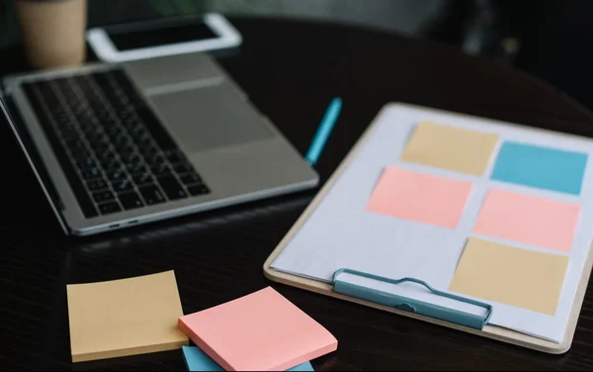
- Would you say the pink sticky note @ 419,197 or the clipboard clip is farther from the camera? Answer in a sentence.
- In terms of distance to the camera, between the pink sticky note @ 419,197 and the clipboard clip the larger belongs to the pink sticky note.
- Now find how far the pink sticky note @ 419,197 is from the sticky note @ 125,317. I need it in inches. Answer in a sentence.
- The segment joining the sticky note @ 125,317 and the pink sticky note @ 419,197 has a length of 10 in.
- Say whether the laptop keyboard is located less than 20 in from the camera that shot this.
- No
